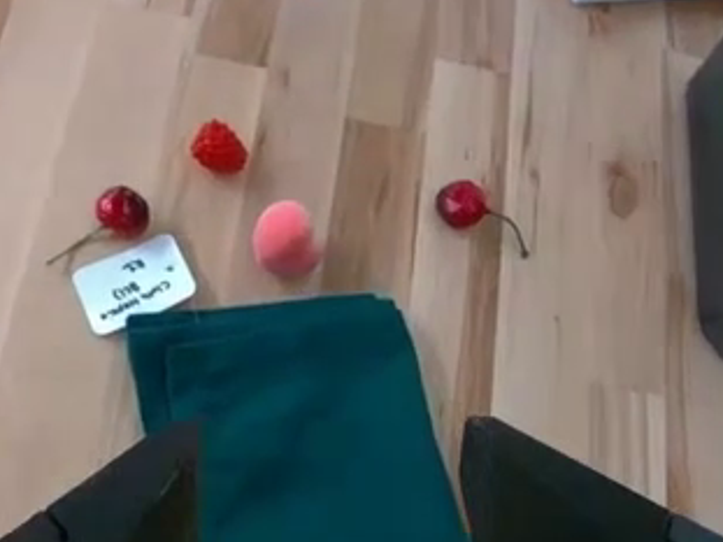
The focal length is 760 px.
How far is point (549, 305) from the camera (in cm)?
37.4
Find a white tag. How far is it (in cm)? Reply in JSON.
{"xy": [135, 284], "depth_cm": 34.5}
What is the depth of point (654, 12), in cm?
44.3
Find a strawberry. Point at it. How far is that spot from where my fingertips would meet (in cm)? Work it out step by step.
Where the fingertips would meet: at (346, 457), depth ≈ 11.0 cm
Strawberry: at (217, 143), depth ≈ 35.5 cm
Ahead = object depth - fingertip depth = 35.5 - 11.0 = 24.5 cm
Right of the fingertips ≈ -3.8 cm
Down from the fingertips ≈ -10.5 cm
Straight-line distance = √(ahead² + right² + down²) = √(24.5² + (-3.8)² + (-10.5)²) = 26.9 cm
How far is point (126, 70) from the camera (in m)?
0.38
